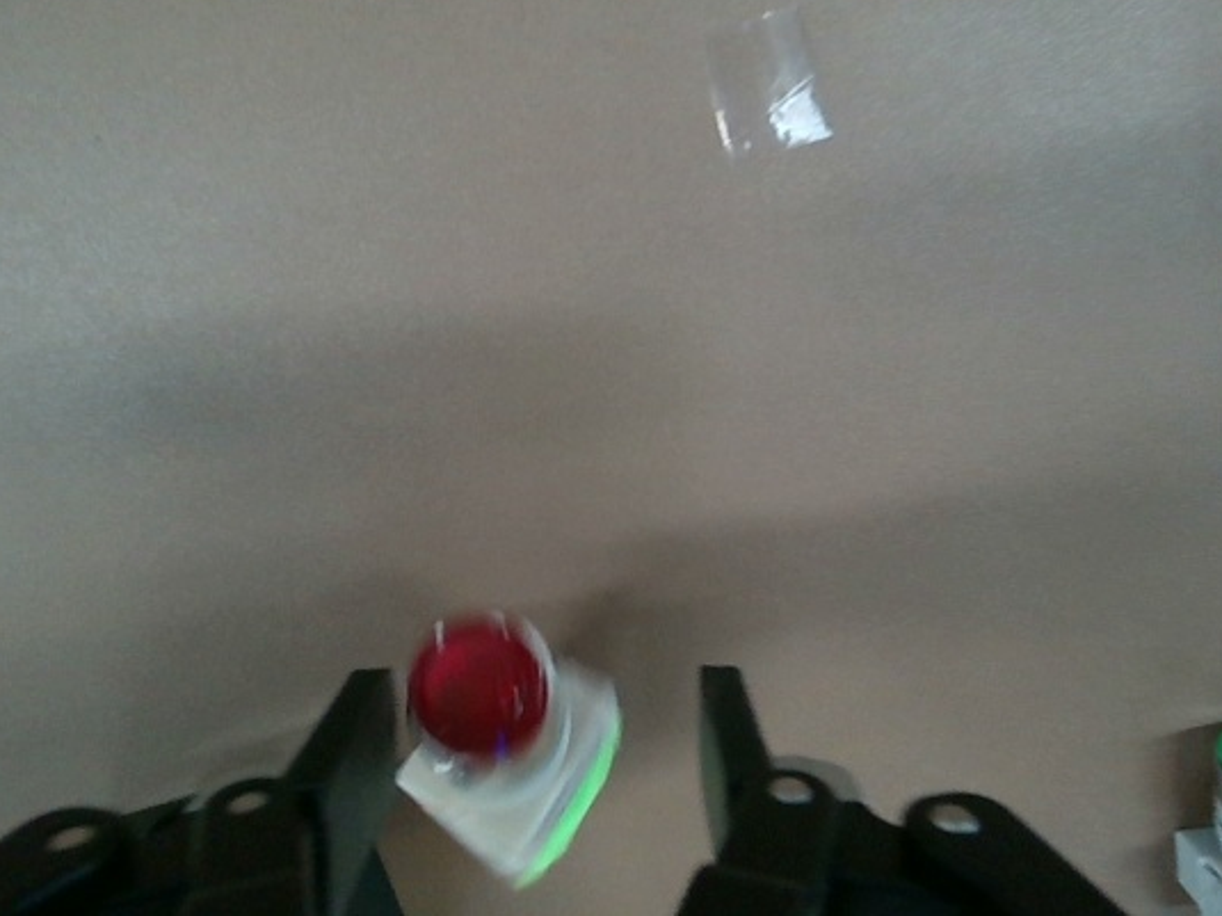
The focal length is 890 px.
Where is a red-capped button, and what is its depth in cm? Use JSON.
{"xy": [480, 693], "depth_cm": 16.8}
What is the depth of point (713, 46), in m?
0.19
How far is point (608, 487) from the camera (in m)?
0.21
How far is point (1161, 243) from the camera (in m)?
0.20
